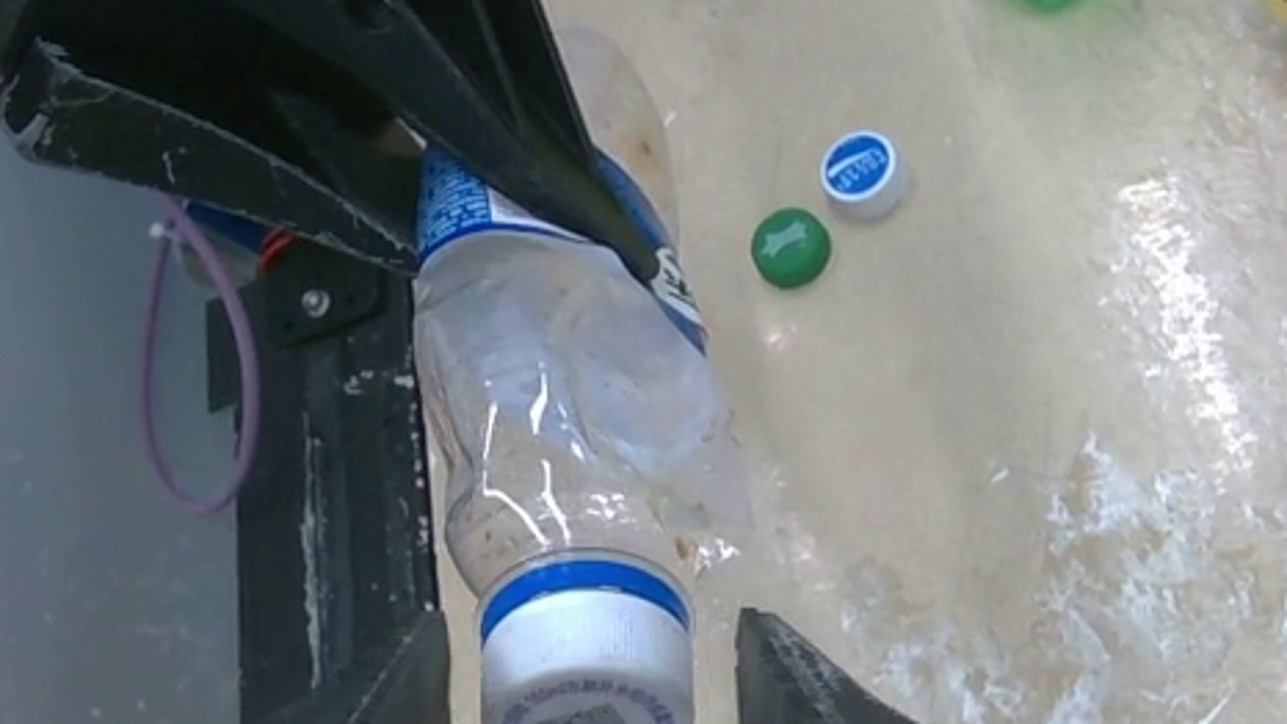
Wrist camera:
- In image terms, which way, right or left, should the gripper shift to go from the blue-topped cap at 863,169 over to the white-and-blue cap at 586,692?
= left
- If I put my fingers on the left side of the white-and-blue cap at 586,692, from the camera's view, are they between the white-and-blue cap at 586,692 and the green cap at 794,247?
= no
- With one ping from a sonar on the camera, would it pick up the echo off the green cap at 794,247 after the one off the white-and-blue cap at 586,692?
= yes
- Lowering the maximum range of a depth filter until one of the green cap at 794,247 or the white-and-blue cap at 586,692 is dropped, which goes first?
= the green cap
